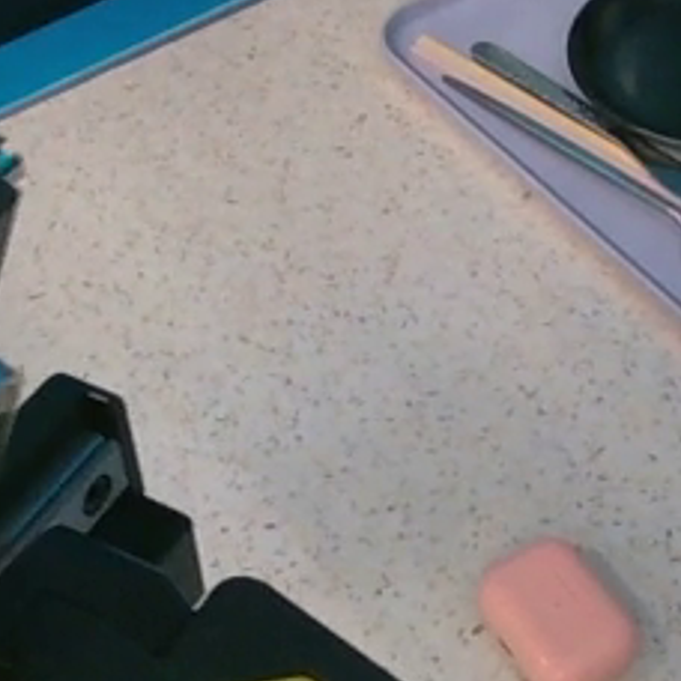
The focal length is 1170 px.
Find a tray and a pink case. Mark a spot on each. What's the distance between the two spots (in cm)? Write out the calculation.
Tray: pixel (458, 49), depth ≈ 62.9 cm
Pink case: pixel (560, 619), depth ≈ 42.4 cm
Gap in the image plane ≈ 27.6 cm
Depth gap = 62.9 - 42.4 = 20.5 cm
Distance = sqrt(gap in the image plane^2 + depth gap^2) = sqrt(27.6^2 + 20.5^2) = 34.4 cm
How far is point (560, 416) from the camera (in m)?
0.499
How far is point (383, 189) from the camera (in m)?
0.584
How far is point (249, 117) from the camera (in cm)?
62.1
